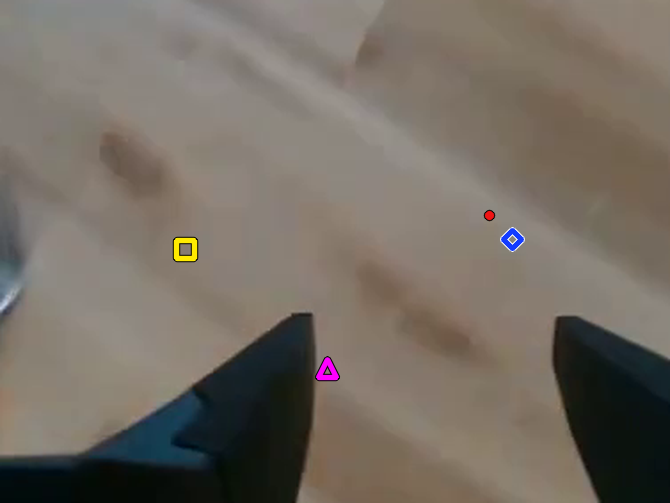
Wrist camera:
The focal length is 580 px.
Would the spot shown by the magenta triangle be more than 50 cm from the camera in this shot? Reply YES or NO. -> NO
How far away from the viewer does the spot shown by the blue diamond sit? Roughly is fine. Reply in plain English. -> In this image, the depth of the spot shown by the blue diamond is roughly 18 cm.
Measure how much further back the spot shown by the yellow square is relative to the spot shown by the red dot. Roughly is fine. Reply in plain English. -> The front-to-back separation from the spot shown by the red dot back to the spot shown by the yellow square is 4 cm.
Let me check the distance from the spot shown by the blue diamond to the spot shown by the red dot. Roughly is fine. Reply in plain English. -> The distance separating the spot shown by the blue diamond and the spot shown by the red dot is roughly 1 cm.
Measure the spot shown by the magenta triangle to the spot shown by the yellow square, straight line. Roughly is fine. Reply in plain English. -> distance from the spot shown by the magenta triangle to the spot shown by the yellow square is roughly 7 cm
